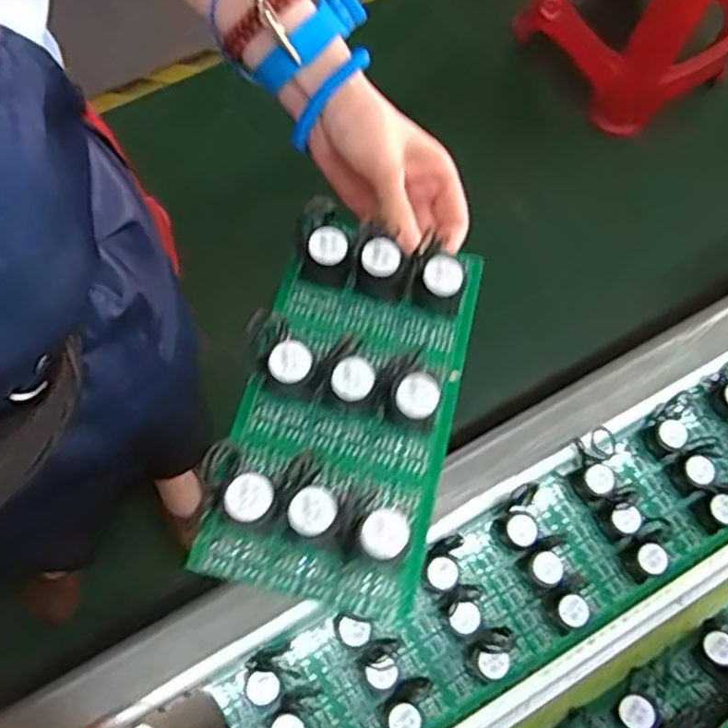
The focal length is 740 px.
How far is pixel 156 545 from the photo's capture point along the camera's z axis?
122.6 cm

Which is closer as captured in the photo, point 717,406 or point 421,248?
point 421,248

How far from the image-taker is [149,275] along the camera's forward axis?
1.822ft

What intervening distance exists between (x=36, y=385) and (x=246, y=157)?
1.051 metres

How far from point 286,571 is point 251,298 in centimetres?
113.8

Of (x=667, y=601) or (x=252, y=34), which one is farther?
(x=667, y=601)

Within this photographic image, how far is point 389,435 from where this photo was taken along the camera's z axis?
37.2cm

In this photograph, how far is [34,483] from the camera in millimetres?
600

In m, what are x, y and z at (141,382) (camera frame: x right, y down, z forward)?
(-0.188, 0.015, 0.616)

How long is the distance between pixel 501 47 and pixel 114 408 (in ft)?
5.507

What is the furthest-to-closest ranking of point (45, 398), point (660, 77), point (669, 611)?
point (660, 77) > point (669, 611) > point (45, 398)

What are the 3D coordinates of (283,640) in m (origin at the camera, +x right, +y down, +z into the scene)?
(-0.056, 0.191, 0.514)

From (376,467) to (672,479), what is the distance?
0.303 meters

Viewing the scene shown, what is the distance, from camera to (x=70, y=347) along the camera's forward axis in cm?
49.1

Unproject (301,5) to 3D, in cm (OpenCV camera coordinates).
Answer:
(-3.5, -20.1, 40.4)

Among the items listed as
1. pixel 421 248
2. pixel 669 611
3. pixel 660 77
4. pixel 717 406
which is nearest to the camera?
pixel 421 248

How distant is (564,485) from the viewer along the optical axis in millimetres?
558

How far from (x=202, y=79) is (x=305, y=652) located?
1218 millimetres

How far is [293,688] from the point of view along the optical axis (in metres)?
0.497

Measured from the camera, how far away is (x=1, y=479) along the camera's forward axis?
47.3cm

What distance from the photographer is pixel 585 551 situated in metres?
0.548

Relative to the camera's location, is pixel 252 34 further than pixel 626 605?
No

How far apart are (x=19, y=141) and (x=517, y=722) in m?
0.457
